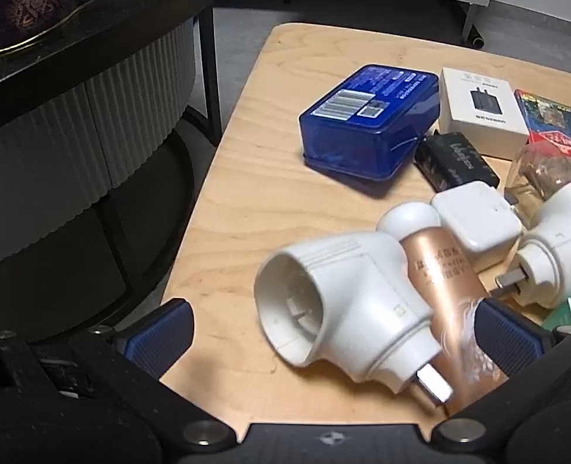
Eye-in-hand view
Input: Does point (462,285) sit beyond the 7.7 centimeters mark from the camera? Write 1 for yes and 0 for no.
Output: 1
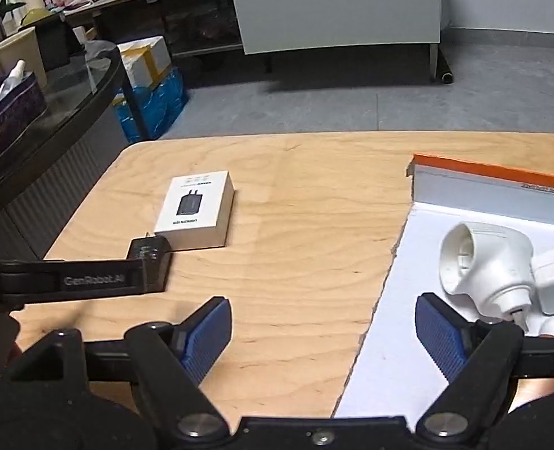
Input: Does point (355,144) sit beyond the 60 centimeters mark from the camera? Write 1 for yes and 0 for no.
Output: 0
